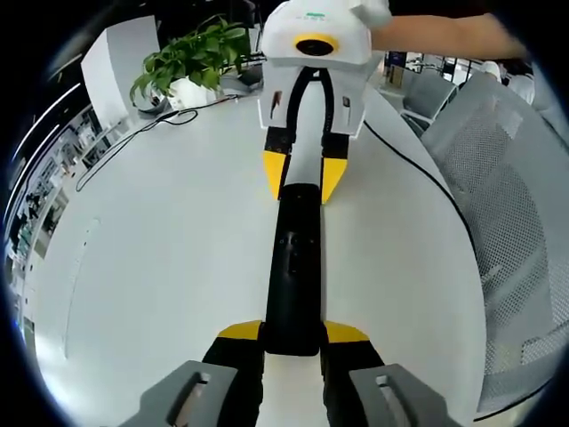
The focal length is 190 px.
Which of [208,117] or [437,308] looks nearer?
[437,308]

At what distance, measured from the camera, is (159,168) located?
26.5 centimetres

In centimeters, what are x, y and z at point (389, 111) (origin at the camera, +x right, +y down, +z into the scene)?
(22.8, -28.0, 34.5)

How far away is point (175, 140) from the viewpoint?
0.32 meters

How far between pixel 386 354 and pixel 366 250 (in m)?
0.09

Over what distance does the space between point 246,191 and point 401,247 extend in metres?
0.17

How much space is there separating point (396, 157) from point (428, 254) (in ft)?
0.51

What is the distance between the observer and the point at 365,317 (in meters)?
0.13

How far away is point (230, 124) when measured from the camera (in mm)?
325

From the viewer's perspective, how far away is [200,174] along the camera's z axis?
23.5 cm

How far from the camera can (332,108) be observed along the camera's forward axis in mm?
135

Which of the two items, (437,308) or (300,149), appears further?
(300,149)

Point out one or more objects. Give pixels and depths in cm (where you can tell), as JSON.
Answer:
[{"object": "white round table", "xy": [160, 267], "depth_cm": 15.8}, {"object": "black cable", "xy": [136, 133]}, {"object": "long black remote control", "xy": [292, 267], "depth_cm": 13.1}, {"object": "potted green plant", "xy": [191, 58]}, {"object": "grey mesh chair", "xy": [507, 178]}]

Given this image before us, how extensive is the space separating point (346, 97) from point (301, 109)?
256 mm

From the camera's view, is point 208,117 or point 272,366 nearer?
point 272,366

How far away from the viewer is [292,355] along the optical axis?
4.22 inches

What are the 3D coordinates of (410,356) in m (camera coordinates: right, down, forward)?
(0.091, 0.100, 0.101)

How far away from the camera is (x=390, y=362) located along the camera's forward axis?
102 mm
